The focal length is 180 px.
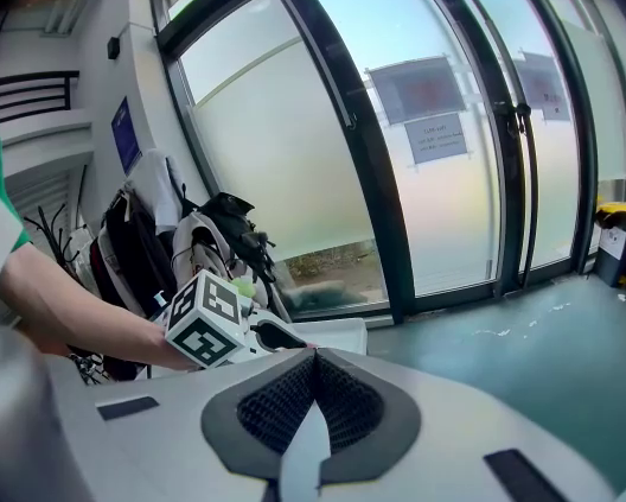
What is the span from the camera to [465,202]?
2.562 feet

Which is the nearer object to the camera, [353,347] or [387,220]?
[353,347]

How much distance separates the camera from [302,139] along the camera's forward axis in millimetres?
900

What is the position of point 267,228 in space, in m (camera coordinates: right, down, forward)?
(-0.305, -0.152, 1.182)

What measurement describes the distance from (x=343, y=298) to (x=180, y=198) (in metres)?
1.291

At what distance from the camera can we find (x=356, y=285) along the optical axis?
136.9cm

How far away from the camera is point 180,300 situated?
0.589 feet

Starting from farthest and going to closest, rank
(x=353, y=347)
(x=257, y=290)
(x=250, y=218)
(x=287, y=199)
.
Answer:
(x=250, y=218), (x=287, y=199), (x=257, y=290), (x=353, y=347)

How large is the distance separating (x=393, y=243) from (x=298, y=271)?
2.523ft

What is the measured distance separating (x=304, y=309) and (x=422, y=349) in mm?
1040

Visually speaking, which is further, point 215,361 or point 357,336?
point 357,336

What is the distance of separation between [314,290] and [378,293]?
0.529 metres

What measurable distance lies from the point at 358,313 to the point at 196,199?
4.476 feet

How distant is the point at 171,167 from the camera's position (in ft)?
2.178

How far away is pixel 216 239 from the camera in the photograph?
670 mm

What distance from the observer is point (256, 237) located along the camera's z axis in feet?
2.832

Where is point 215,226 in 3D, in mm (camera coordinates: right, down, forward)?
(-403, -106, 691)

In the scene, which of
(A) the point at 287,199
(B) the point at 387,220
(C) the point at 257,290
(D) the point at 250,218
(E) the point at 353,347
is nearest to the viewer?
(E) the point at 353,347

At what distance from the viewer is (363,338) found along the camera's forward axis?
299 millimetres

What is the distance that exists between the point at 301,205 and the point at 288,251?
0.324 metres

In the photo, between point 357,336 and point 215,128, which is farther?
point 215,128

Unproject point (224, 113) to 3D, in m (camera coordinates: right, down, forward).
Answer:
(-0.557, -0.871, 0.924)

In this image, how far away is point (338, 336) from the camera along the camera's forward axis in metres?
0.319
